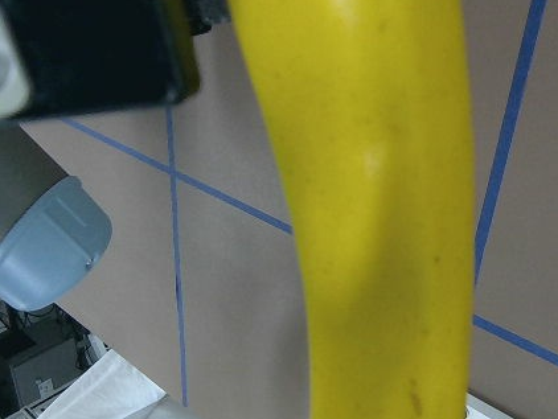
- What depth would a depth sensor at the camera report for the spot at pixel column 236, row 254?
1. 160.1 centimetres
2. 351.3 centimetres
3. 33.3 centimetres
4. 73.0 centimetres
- 4
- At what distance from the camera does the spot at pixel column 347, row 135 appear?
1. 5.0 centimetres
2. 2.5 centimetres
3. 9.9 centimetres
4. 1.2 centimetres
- 3
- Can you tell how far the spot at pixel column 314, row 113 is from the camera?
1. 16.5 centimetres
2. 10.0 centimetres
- 2
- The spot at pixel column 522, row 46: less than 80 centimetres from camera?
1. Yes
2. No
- 1
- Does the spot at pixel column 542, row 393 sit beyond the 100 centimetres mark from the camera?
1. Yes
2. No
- 2
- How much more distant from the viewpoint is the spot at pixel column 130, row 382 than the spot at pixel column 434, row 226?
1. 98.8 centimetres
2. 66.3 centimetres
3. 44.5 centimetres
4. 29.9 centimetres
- 1
